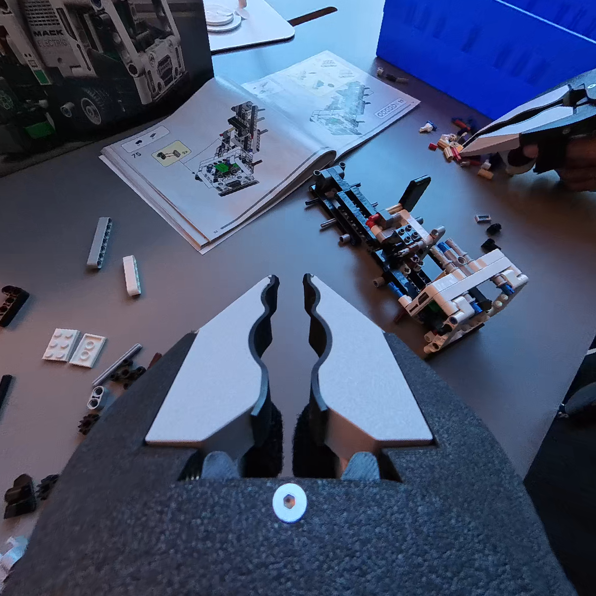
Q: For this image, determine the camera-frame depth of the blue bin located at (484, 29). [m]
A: 0.357 meters
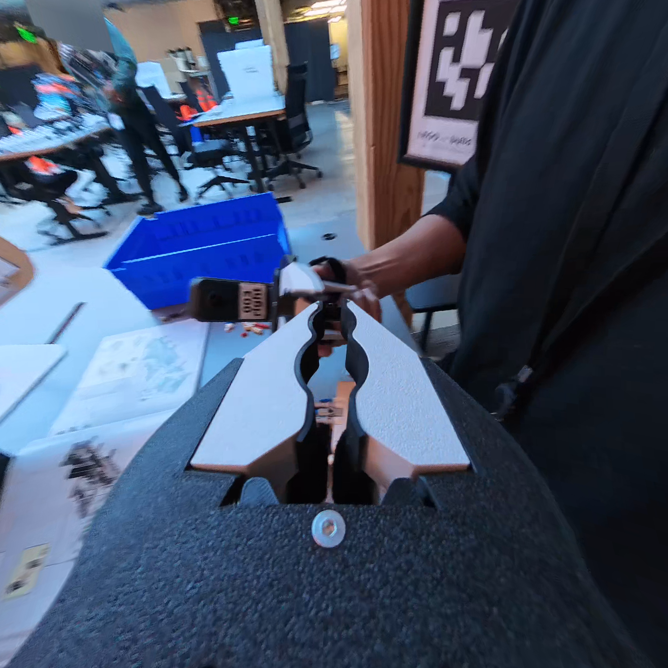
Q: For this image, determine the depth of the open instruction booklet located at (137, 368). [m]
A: 0.415 meters
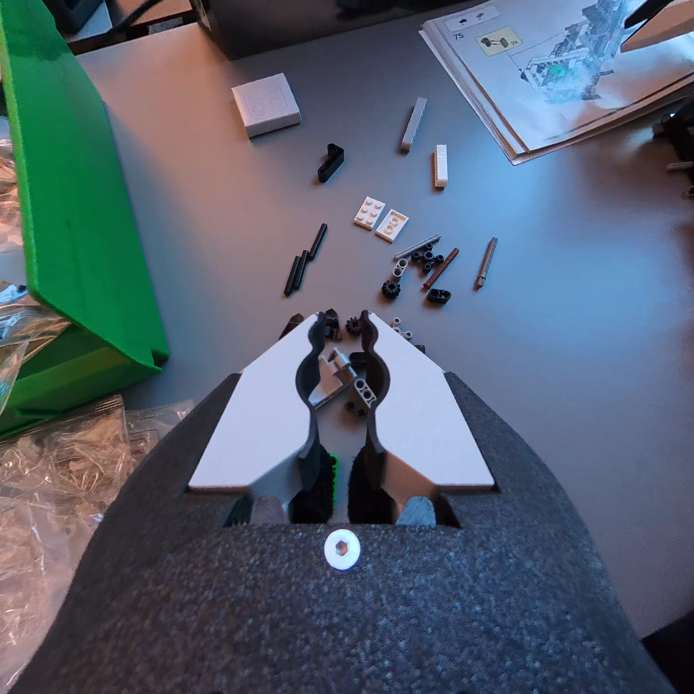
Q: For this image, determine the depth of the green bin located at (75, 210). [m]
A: 0.149 meters
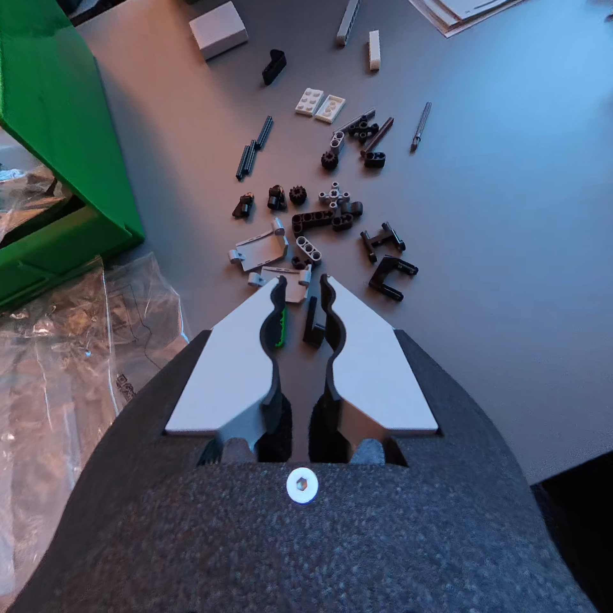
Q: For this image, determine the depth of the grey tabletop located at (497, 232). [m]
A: 0.171 meters
